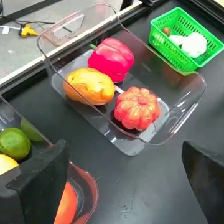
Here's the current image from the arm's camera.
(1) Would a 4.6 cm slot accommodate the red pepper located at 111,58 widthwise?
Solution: No
